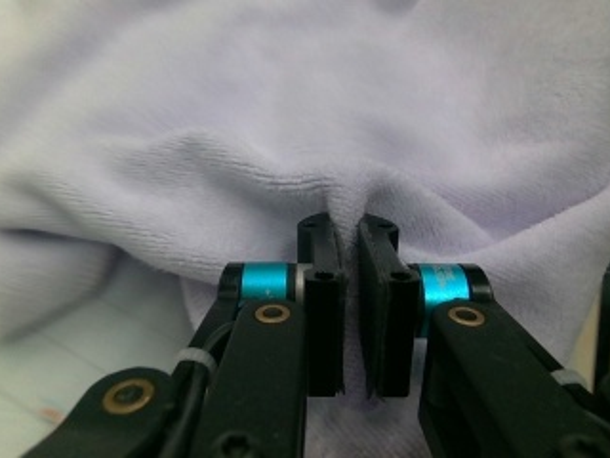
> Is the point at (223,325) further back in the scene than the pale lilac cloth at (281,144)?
Nope.
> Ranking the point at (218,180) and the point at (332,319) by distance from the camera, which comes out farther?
The point at (218,180).
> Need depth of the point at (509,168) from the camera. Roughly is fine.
6 in.
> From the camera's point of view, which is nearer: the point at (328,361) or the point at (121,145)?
The point at (328,361).
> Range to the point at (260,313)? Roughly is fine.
3 in.
